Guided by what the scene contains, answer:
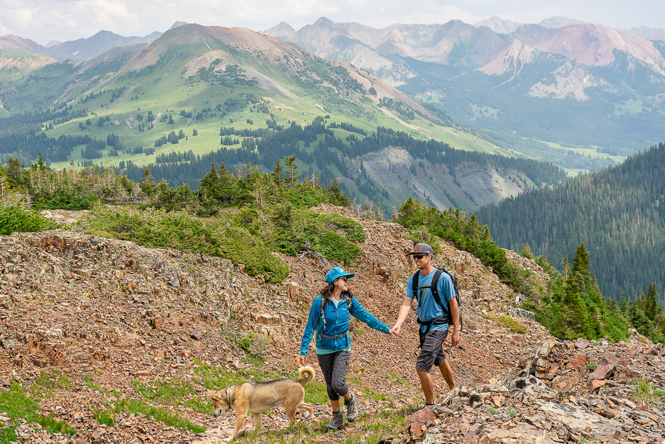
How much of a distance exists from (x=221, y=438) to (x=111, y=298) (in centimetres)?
728

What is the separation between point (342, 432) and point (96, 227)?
17171mm

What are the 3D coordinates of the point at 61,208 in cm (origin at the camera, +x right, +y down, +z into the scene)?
(-2397, -119, 3917)

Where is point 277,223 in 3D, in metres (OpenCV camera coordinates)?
(-3.15, 0.09, 25.77)

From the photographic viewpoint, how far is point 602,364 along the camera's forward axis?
9.88 meters

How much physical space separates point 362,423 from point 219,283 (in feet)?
33.3

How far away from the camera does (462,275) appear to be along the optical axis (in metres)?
29.1

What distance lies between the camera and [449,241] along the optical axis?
34107 mm

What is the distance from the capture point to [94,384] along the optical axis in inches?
489

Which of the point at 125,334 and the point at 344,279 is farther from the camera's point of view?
the point at 125,334

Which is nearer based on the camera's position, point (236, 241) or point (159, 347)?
point (159, 347)

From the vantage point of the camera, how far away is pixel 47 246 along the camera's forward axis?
16310 millimetres

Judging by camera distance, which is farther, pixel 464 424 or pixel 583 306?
pixel 583 306

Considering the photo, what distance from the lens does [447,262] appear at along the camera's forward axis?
2953 cm

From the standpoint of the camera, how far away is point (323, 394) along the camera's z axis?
15342mm

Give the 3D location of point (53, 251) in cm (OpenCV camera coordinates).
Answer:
(-1025, 109, 1629)

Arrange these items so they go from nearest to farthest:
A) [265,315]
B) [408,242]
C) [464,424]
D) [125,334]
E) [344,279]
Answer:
[464,424]
[344,279]
[125,334]
[265,315]
[408,242]

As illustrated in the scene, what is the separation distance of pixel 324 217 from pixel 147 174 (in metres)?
33.4

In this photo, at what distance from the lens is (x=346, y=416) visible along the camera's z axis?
1166cm

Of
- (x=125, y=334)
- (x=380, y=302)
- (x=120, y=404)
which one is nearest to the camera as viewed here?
(x=120, y=404)

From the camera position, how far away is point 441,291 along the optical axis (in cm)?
971

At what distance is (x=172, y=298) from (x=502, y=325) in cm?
1827

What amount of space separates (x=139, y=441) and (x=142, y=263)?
8.13 meters
